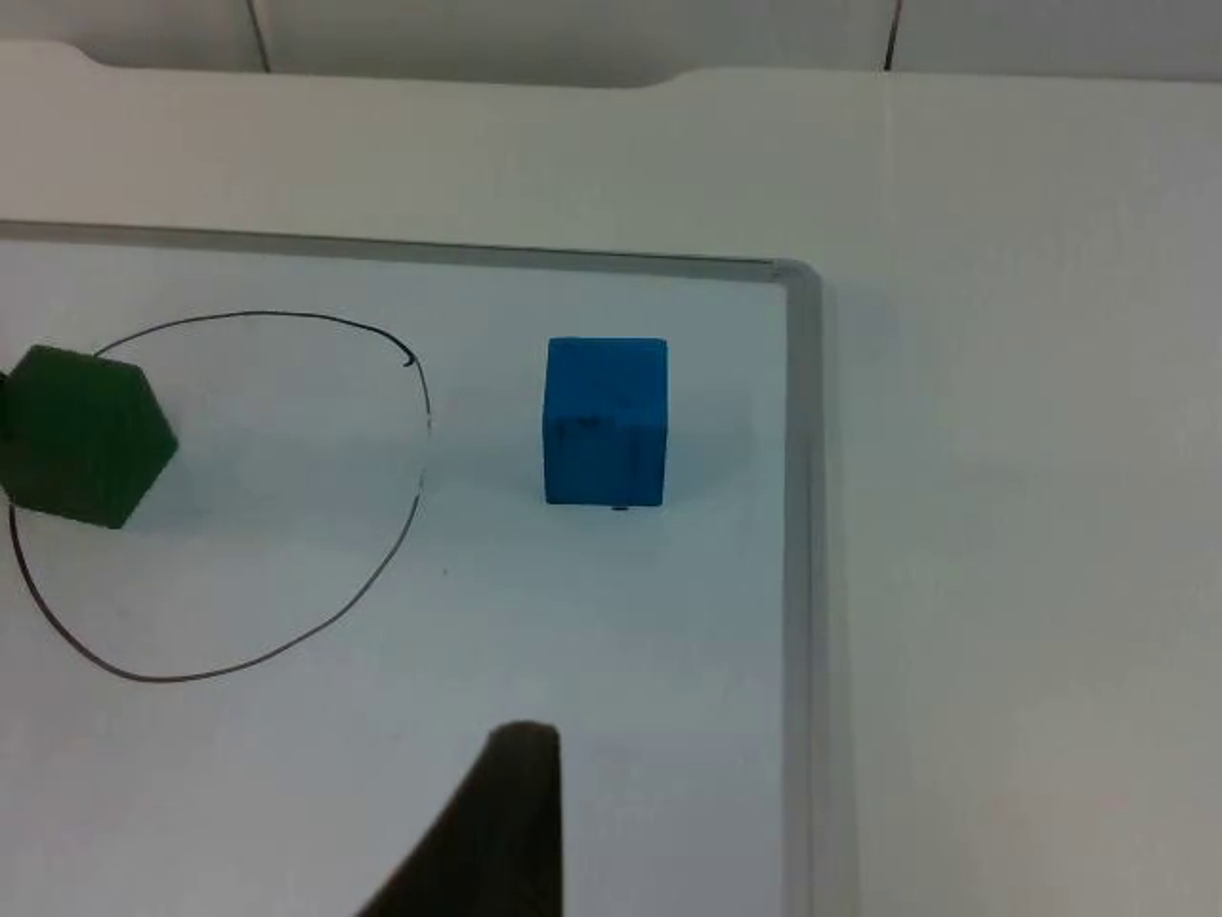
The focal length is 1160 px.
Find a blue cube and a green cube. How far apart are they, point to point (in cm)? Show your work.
Blue cube: at (606, 423), depth ~ 45.3 cm
Green cube: at (83, 436), depth ~ 45.1 cm
Offset in the image plane ~ 20.1 cm
Depth offset = 45.3 - 45.1 = 0.2 cm
Total distance = sqrt(offset in the image plane**2 + depth offset**2) = sqrt(20.1**2 + 0.2**2) = 20.1 cm
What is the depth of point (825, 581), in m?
0.47
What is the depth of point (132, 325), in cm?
57.2
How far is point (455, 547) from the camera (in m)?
0.48
